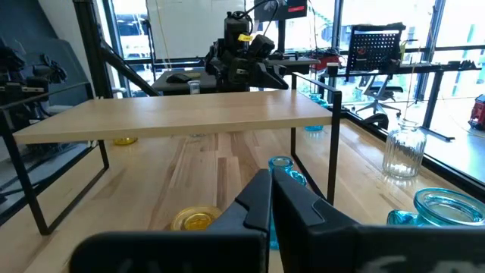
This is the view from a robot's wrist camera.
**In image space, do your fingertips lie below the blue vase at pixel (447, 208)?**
No.

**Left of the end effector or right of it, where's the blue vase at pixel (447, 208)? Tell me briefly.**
Should be right.

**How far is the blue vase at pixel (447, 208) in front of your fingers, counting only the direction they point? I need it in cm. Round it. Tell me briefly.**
6 cm more.

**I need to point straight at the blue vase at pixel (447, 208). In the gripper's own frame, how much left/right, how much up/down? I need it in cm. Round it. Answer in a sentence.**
Move the gripper 14 cm right and 6 cm down.

